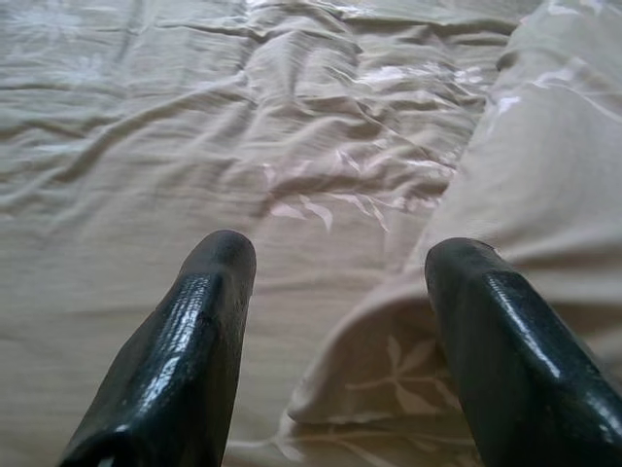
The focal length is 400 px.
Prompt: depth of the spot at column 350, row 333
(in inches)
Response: Maybe 10 in.

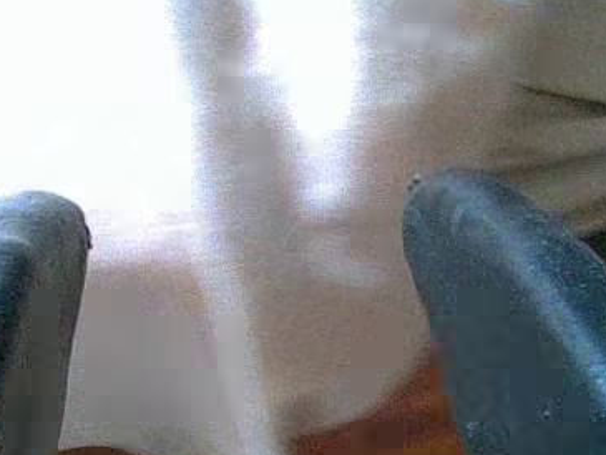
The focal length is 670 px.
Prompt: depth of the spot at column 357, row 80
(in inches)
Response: Maybe 5 in.

